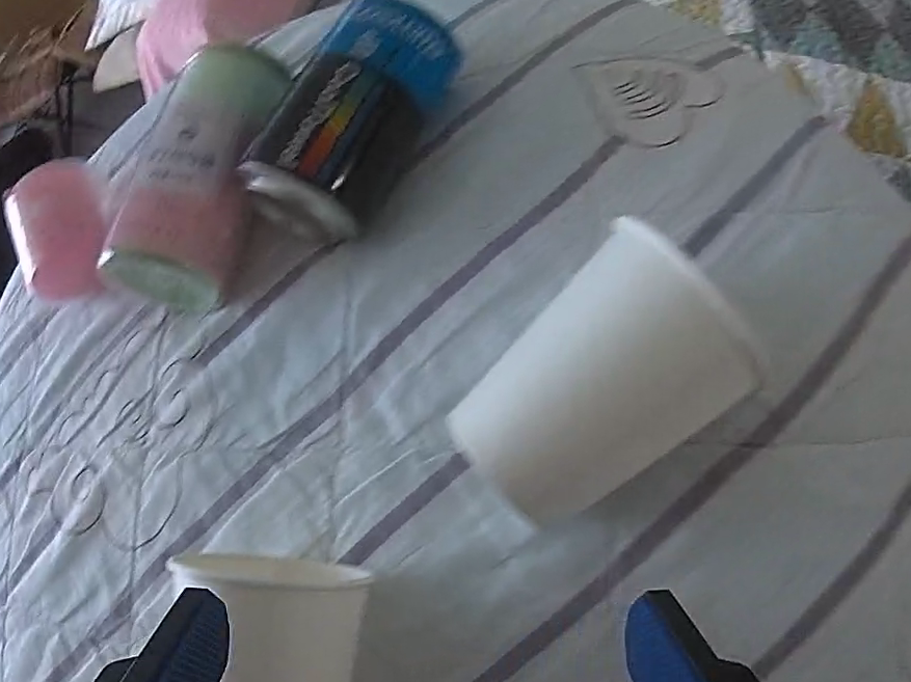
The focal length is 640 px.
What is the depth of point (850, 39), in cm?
56.8
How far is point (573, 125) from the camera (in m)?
0.27
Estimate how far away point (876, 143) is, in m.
0.58
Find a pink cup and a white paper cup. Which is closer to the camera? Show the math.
Pink cup: pixel (57, 218), depth ≈ 30.9 cm
White paper cup: pixel (640, 354), depth ≈ 17.7 cm
Comparison: 17.7 < 30.9
Answer: white paper cup
